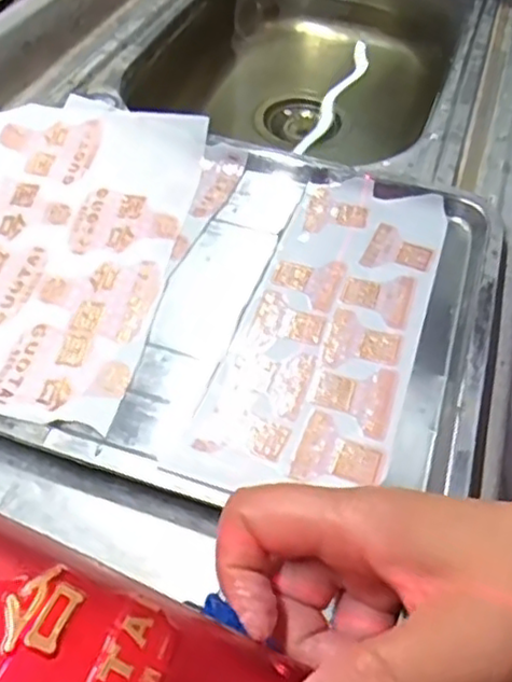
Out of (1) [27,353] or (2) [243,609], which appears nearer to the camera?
(2) [243,609]

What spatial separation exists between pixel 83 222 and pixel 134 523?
232mm

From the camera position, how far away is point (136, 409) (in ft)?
1.311

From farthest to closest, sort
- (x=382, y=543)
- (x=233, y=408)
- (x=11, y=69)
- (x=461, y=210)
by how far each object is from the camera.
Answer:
(x=11, y=69), (x=461, y=210), (x=233, y=408), (x=382, y=543)

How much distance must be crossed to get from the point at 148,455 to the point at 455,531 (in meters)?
0.190

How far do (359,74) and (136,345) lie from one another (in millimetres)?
516

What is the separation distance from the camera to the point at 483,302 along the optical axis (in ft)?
1.453

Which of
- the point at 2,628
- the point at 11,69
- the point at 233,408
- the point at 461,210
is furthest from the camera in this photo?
the point at 11,69

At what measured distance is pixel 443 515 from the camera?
0.765ft

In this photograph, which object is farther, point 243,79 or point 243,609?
point 243,79

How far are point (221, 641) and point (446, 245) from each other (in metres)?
0.345

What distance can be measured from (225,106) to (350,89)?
0.208 m

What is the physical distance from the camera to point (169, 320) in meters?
0.446

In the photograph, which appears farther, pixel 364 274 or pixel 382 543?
pixel 364 274

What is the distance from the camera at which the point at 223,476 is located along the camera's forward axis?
0.366 meters

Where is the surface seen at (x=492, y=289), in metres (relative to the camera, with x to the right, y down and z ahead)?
(0.151, -0.034, 0.451)

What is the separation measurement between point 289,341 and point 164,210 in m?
0.150

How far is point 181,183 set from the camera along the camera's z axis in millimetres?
534

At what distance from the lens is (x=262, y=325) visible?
1.467 feet

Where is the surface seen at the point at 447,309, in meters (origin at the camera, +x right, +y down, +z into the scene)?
(0.125, -0.021, 0.461)

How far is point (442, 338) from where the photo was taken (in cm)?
44.1

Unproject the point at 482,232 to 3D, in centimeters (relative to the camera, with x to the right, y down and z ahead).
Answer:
(16.1, -7.8, 49.6)

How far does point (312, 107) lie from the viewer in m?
0.759
